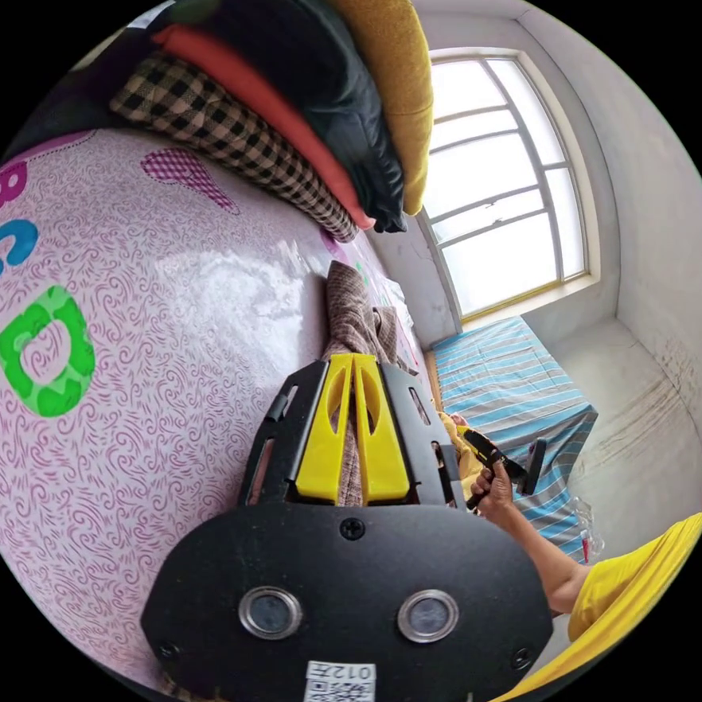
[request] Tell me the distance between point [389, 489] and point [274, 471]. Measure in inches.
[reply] Around 1.5 in, point to point.
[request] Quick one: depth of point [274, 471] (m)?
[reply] Approximately 0.063 m.
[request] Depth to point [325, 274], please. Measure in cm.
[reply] About 40.6 cm.
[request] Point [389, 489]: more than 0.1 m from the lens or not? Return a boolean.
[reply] False
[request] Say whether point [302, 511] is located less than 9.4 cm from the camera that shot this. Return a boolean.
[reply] True
